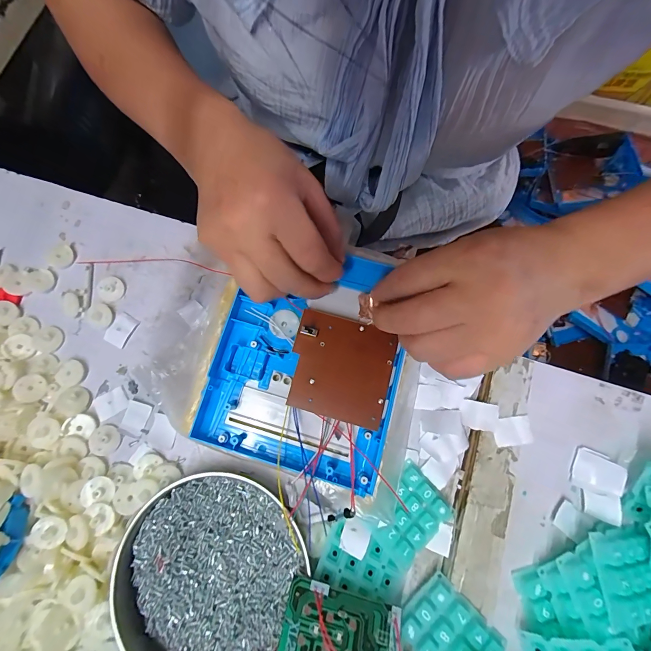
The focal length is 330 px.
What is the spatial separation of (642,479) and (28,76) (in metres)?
1.120

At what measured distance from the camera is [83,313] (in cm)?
28.4

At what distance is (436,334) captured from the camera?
19.0 cm

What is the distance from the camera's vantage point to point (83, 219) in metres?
0.310

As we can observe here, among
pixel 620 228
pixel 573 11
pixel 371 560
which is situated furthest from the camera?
pixel 371 560

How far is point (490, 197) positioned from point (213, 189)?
0.285 m

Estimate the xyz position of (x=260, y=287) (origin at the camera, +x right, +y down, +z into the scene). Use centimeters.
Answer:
(-4.3, -2.5, 21.2)

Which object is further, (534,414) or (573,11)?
(534,414)

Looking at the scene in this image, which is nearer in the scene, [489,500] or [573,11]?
[573,11]

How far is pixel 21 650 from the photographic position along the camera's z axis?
229mm

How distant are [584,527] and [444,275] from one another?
0.219m

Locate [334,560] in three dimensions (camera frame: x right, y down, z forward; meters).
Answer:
(0.005, 0.168, 0.242)

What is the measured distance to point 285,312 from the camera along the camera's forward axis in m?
0.262

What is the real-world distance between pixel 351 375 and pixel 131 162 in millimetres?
862

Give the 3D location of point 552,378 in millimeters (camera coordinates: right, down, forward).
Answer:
(173, 40, 267)

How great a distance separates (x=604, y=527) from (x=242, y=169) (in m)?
0.340

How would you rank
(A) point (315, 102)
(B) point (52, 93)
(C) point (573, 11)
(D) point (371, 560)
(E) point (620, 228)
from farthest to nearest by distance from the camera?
(B) point (52, 93) > (D) point (371, 560) > (A) point (315, 102) > (E) point (620, 228) > (C) point (573, 11)

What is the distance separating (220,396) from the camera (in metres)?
0.244

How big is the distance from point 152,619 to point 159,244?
0.297m

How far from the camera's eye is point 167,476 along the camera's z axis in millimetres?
258

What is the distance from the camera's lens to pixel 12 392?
0.259 metres

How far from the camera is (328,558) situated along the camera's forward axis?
9.52 inches

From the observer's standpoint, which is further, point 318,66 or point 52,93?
point 52,93
